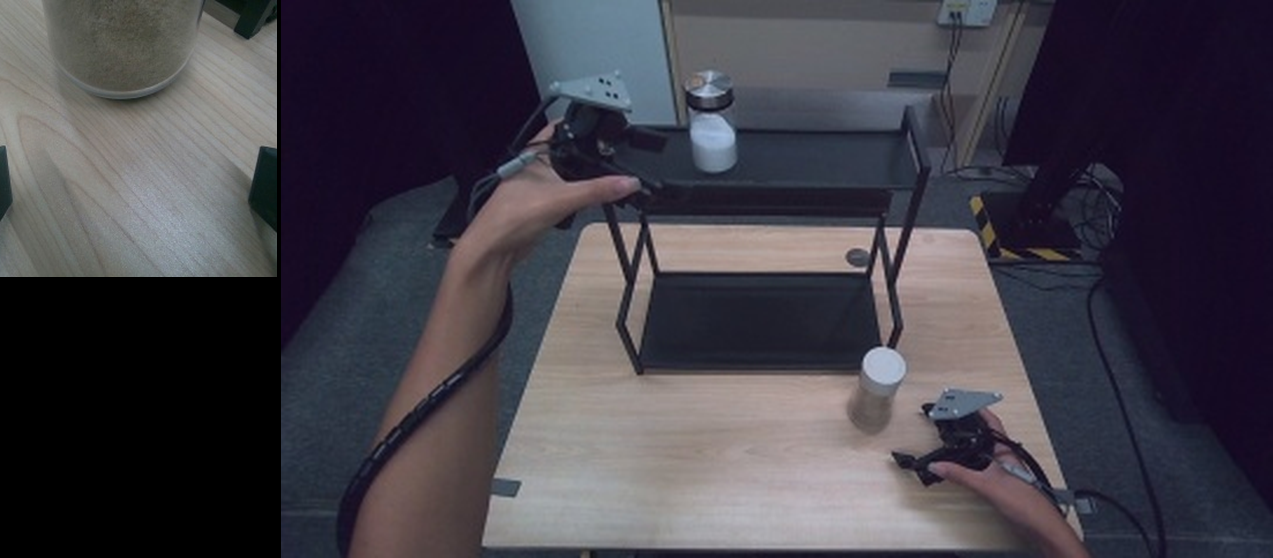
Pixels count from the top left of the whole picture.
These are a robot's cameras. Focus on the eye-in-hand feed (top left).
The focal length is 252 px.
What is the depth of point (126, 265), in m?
0.104
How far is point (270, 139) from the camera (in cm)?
12.8
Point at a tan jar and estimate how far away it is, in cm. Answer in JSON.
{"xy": [122, 39], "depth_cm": 10.8}
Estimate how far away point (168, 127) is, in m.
0.134
